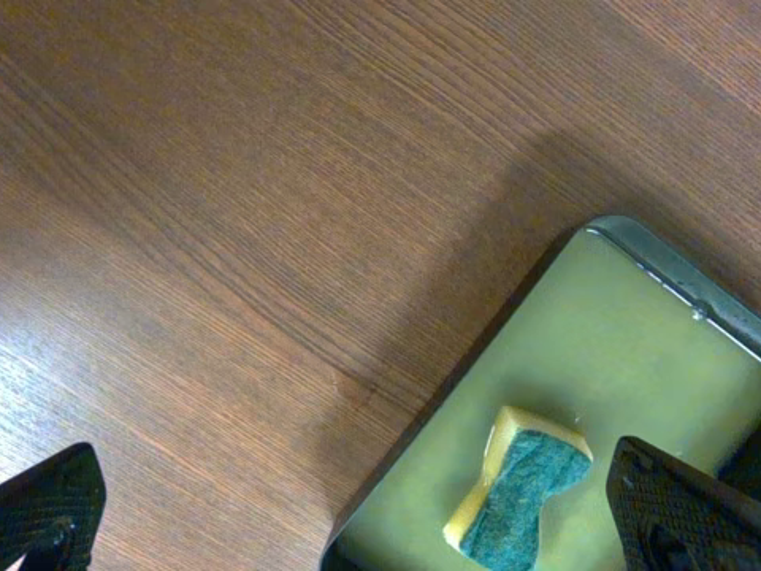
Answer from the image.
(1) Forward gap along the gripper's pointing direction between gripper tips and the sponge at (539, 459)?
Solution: 0.150 m
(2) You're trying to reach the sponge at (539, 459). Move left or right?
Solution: right
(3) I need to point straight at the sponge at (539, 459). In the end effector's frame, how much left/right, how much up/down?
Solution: right: 0.103 m, then down: 0.146 m
